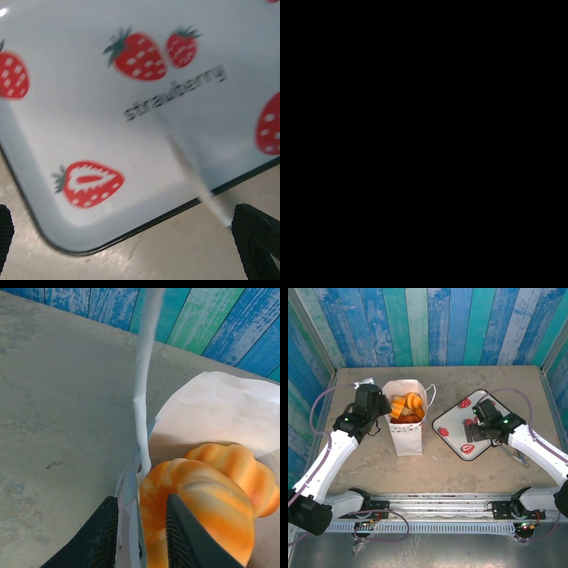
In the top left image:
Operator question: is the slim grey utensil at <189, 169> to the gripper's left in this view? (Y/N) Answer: N
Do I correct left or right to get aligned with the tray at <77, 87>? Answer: left
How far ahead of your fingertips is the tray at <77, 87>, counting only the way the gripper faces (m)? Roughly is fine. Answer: approx. 0.16 meters
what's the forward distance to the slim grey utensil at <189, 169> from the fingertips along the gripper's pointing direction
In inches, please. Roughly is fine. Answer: approx. 5 inches
